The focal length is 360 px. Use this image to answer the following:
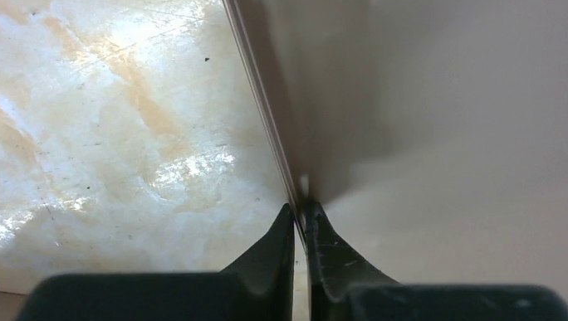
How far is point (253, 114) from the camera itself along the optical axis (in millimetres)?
128

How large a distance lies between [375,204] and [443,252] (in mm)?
50

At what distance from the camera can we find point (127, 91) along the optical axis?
0.123 metres

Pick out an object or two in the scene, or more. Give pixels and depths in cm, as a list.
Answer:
- flat brown rectangular box lid (483, 89): 12.6 cm

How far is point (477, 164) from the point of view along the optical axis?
0.472 feet

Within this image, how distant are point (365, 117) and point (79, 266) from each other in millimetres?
145

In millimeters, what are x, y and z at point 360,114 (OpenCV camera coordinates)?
(28, -17, 131)

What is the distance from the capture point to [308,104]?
0.127m

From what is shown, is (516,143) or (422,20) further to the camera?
(516,143)

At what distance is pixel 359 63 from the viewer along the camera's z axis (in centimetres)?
12.0

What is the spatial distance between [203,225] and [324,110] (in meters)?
0.072

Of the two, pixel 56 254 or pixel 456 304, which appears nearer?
pixel 456 304

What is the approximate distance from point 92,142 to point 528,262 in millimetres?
209

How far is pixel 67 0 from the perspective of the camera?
107 mm

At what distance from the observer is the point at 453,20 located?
0.113m

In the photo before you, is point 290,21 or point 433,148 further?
point 433,148

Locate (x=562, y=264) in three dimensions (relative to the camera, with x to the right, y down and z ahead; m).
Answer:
(0.146, 0.055, 0.179)

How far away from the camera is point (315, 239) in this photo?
3.96 inches
